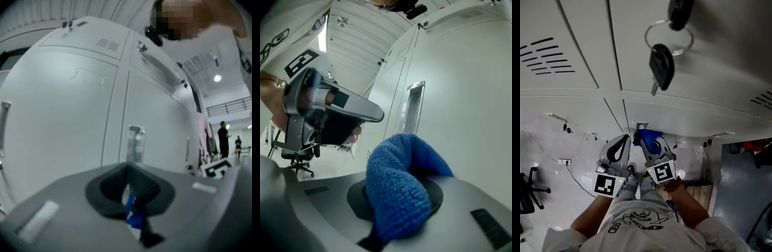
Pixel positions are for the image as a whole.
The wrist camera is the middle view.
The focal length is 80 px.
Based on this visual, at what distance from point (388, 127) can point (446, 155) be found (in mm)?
128

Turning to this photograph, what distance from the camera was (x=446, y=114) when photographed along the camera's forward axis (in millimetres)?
71

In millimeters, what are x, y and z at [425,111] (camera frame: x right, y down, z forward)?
(56, -21, 97)

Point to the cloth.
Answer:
[400, 192]

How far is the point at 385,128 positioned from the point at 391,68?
24.1cm

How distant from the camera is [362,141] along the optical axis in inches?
12.85

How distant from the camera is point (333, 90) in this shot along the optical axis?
0.280ft

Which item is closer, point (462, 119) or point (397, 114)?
point (462, 119)

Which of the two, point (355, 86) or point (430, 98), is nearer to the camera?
point (430, 98)

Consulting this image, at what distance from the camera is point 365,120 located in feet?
0.385

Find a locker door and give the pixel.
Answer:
[487,98]

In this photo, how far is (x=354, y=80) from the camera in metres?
3.038

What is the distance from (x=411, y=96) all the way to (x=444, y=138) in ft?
0.307

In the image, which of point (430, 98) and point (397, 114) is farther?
point (397, 114)

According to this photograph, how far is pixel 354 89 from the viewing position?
154.31 inches

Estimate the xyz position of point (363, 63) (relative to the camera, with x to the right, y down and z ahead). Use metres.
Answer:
(-0.761, -1.951, 2.031)

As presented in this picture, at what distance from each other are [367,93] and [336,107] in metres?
3.902

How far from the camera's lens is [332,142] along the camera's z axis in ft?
0.389

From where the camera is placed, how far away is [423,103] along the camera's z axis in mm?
103
